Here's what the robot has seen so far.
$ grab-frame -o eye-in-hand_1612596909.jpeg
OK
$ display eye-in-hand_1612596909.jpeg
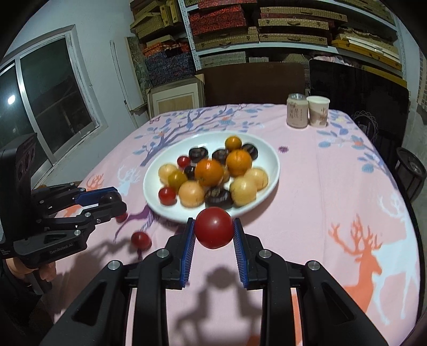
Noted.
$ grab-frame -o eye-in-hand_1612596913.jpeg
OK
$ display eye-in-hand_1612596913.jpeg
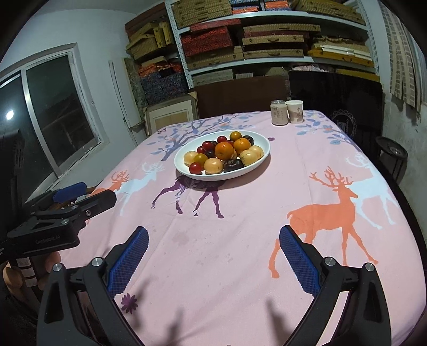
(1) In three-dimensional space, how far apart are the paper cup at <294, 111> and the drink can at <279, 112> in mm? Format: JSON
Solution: {"answer_mm": 63}
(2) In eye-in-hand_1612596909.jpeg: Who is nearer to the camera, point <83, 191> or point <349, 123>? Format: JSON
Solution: {"answer": "point <83, 191>"}
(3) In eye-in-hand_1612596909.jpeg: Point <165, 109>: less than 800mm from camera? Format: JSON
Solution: {"answer": false}
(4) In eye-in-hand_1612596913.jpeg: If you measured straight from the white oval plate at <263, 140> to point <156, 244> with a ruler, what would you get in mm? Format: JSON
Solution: {"answer_mm": 367}
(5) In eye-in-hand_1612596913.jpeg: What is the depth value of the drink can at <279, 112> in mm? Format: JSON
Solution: {"answer_mm": 536}
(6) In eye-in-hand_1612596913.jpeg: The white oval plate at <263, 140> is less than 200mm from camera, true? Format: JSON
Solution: {"answer": false}
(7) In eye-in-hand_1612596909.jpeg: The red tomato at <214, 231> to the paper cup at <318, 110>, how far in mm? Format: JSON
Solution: {"answer_mm": 449}
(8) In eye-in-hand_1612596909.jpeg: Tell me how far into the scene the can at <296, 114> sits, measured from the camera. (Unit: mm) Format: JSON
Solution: {"answer_mm": 387}
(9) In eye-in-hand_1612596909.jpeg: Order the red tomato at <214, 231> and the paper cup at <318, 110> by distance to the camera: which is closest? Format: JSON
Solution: {"answer": "red tomato"}
